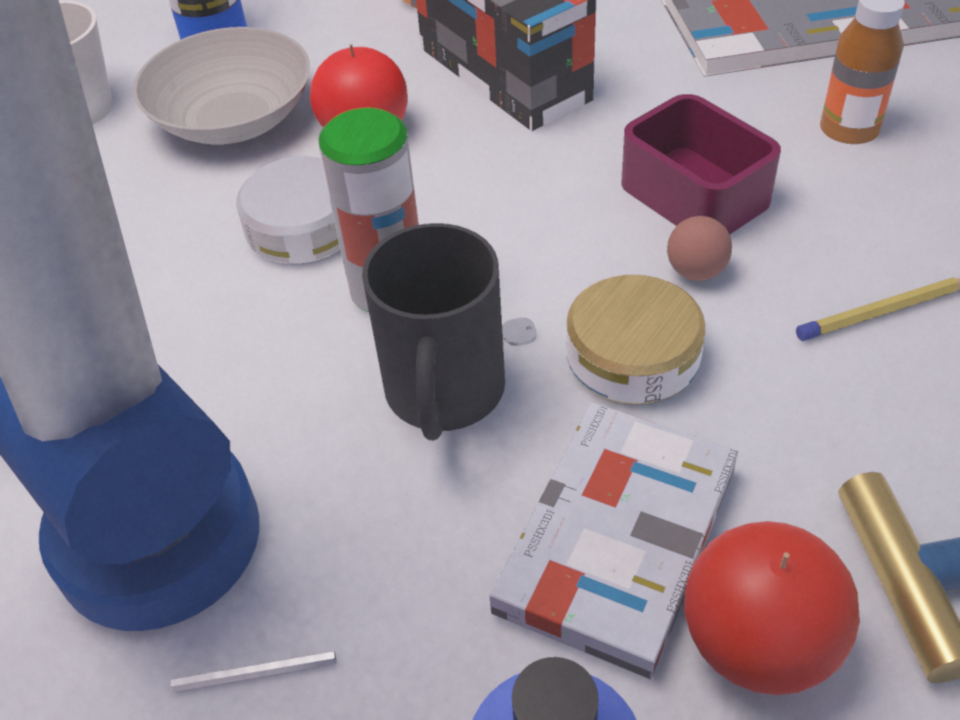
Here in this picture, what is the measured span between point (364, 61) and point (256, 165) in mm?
118

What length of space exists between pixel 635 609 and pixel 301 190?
383mm

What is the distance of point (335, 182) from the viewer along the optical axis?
0.630 meters

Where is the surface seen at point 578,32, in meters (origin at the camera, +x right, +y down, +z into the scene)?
(0.074, -0.247, 0.799)

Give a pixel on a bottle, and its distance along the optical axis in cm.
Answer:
[863,73], 75.8 cm

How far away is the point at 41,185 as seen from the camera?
0.391 metres

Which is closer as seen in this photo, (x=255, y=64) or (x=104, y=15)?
(x=255, y=64)

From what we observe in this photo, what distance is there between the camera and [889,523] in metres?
0.555

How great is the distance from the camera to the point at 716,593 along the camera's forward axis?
1.616 ft

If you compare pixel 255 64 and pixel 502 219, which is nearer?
pixel 502 219

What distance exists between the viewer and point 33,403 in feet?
1.525

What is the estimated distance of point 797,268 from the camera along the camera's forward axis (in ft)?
2.362

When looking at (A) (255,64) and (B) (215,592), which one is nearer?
(B) (215,592)

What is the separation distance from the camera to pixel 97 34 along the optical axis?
0.836 metres

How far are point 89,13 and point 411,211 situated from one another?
1.224 feet

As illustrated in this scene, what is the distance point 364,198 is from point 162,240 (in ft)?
0.711

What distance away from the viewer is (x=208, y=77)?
0.887 meters

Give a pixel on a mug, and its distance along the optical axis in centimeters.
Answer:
[441, 341], 58.4 centimeters

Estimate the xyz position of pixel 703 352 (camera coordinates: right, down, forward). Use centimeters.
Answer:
(14.2, -0.5, 67.5)
